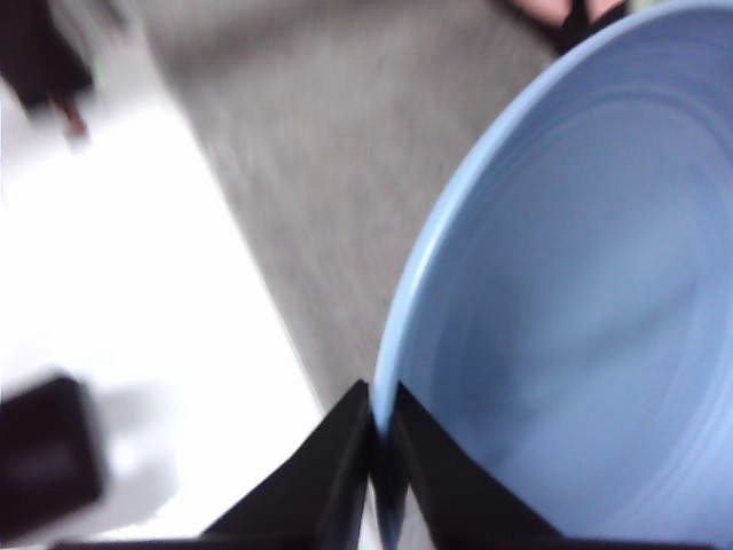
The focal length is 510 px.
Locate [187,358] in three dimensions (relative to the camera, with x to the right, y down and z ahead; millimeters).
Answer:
(-119, 53, 326)

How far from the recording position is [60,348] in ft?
1.115

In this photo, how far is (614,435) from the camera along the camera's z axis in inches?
6.56

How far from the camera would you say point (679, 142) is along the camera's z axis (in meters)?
0.148

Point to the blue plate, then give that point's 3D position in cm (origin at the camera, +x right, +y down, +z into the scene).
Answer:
(573, 332), at (5.8, 1.8, 15.3)

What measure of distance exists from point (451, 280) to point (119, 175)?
1.205 ft

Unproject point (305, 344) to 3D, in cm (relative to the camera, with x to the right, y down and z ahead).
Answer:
(-4.4, 4.4, 32.2)

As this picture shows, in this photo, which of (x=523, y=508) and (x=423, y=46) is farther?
(x=423, y=46)

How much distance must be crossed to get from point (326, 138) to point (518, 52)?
169mm

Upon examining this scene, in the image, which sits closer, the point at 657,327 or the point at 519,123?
the point at 519,123

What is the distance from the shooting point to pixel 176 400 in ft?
1.027

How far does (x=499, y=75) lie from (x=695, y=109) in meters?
0.285

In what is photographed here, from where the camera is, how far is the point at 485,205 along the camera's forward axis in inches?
4.95

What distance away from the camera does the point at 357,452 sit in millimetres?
93

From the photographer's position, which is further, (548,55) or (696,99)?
(548,55)

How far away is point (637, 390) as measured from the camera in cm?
16.7

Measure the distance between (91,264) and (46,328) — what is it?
0.052m

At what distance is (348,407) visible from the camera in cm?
10.5
